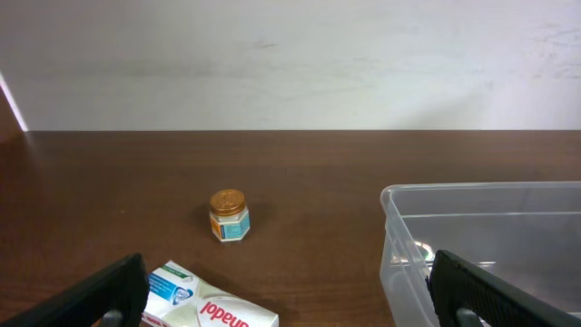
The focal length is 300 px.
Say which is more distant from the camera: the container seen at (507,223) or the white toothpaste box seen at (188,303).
The farther one is the container.
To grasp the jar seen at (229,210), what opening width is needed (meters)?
0.042 meters or so.
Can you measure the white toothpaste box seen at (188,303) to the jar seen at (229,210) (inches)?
~4.2 inches
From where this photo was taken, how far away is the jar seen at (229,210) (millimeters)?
That's 323 millimeters.
